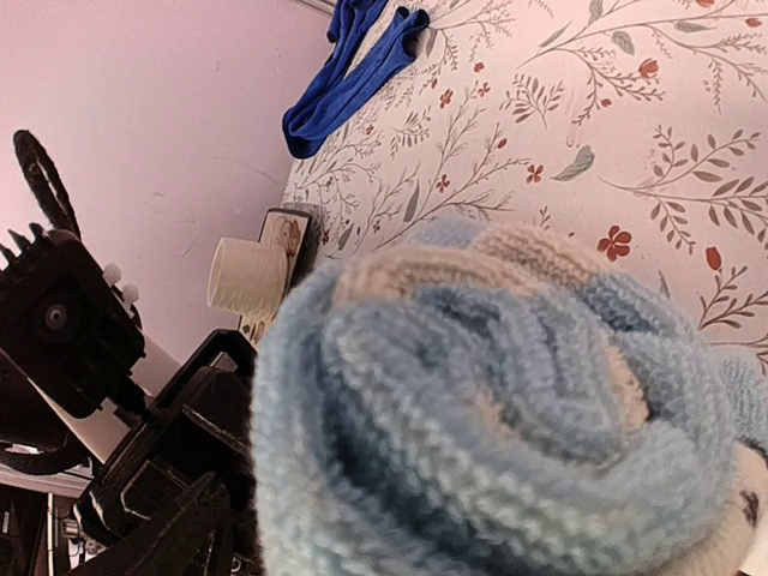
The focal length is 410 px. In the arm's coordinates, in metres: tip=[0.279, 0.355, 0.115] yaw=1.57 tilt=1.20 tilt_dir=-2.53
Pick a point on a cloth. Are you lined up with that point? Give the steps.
Cloth: at (577, 449)
Where the gripper would land if it went straight down: (598, 461)
Gap right in the picture ≈ 0.020 m (as if seen from straight overhead; perspective puts the point's pixel left of the landing spot)
Gap up in the picture ≈ 0.008 m
Picture right, in the arm's axes = (cos(yaw), sin(yaw)) = (cos(1.57), sin(1.57)) = (0.001, 1.000)
Picture up, in the arm's axes = (-sin(yaw), cos(yaw)) = (-1.000, 0.001)
Move = gap right × picture right + gap up × picture up = 0.020 × (0.001, 1.000) + 0.008 × (-1.000, 0.001) = (-0.008, 0.020) m
Target = tip + move = (0.279, 0.355) + (-0.008, 0.020) = (0.271, 0.375) m
Distance to move = √((-0.008)² + 0.020²) = 0.022 m
Lined up (within 0.02 m)? 0.022 ≥ 0.02, so no
